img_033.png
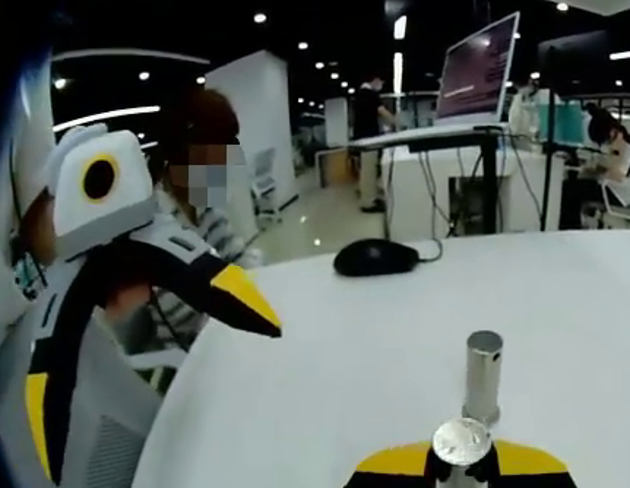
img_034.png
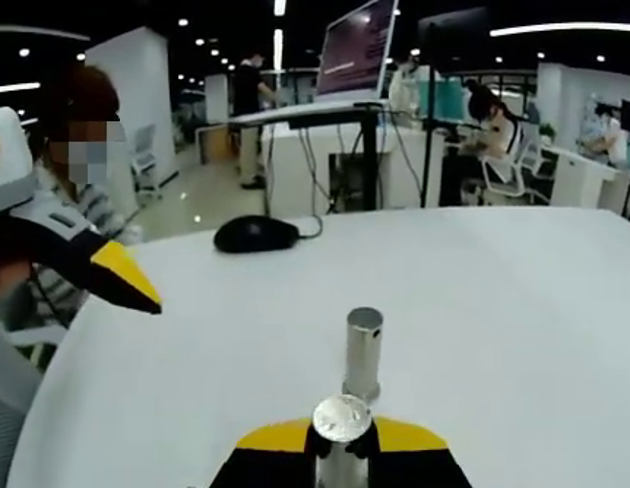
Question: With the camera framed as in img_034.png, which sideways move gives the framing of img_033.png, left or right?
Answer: left

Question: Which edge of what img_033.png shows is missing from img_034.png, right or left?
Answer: left

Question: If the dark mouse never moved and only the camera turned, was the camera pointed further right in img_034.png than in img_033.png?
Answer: yes

